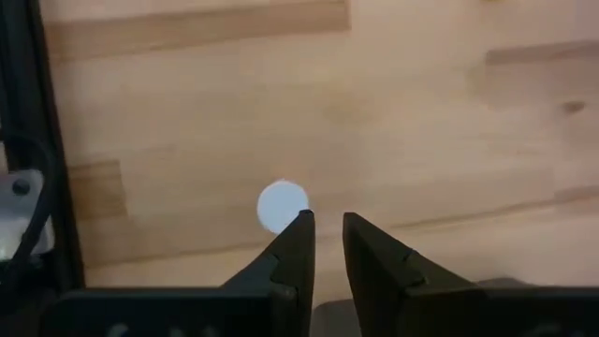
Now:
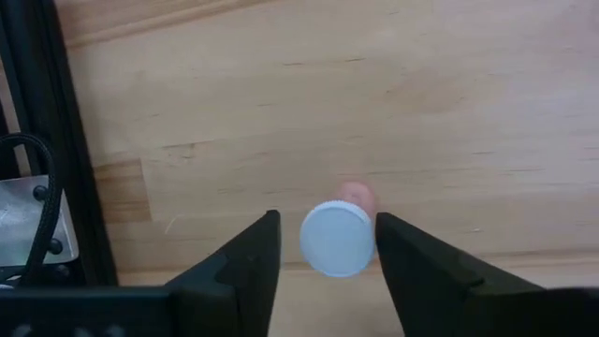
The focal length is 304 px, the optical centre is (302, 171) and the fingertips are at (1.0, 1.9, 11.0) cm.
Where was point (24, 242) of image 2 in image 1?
[6, 235]
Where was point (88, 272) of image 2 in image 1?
[62, 266]
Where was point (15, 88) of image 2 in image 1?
[1, 91]
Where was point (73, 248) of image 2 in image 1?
[50, 240]
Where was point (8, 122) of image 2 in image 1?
out of view
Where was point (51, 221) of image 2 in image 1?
[44, 216]
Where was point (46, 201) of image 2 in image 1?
[40, 196]
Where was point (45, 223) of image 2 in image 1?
[38, 217]
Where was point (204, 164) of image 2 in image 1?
[173, 164]
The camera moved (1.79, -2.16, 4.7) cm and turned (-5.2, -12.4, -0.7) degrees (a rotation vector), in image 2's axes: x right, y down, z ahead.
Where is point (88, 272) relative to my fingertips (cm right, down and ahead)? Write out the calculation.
Match in image 1: (62, 266)
Lens distortion: small
Without the rotation = (62, 266) rotated by (5.2, 12.4, 0.7) degrees = (157, 224)
Shift in x = 157 - 88 = 69 px
Pixels from centre = 157 - 302 = -145 px
Depth = (focal length * move right - pixels from centre * move ahead) / shift = (304 * 1.79 - (-145) * 4.7) / 69 = (544.16 - (-681.5)) / 69 = 1225.66 / 69 = 17.8 cm
Right of the camera ≈ -12.7 cm
Down from the camera ≈ 6.0 cm
From the fingertips = (right, down, depth) - fingertips = (-12.7, 6.0, 17.8) - (1.0, 1.9, 11.0) = (-13.7, 4.1, 6.8) cm
Between the fingers? no
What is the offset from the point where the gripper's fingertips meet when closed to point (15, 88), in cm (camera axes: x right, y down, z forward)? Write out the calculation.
Match in image 1: (1, 91)
Lens distortion: small
Without the rotation = (1, 91) rotated by (5.2, 12.4, 0.7) degrees = (105, 73)
Shift in x = 105 - 15 = 90 px
Pixels from centre = 105 - 302 = -197 px
Depth = (focal length * move right - pixels from centre * move ahead) / shift = (304 * 1.79 - (-197) * 4.7) / 90 = (544.16 - (-925.9)) / 90 = 1470.06 / 90 = 16.3 cm
Right of the camera ≈ -15.6 cm
Down from the camera ≈ -4.5 cm
From the fingertips = (right, down, depth) - fingertips = (-15.6, -4.5, 16.3) - (1.0, 1.9, 11.0) = (-16.6, -6.4, 5.3) cm
Between the fingers? no
